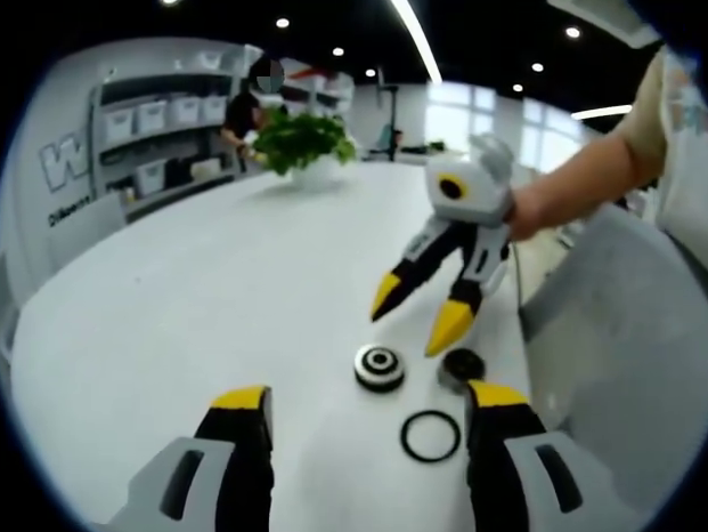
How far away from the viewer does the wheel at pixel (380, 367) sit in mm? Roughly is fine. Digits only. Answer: 180
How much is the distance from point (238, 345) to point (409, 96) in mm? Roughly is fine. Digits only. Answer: 5263
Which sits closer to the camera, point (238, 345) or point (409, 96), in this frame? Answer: point (238, 345)
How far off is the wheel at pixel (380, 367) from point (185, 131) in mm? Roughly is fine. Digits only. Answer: 2643
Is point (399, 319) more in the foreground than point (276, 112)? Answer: Yes
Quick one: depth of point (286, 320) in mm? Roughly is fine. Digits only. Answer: 257
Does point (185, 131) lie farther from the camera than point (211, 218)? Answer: Yes
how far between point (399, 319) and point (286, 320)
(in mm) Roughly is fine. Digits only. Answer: 125
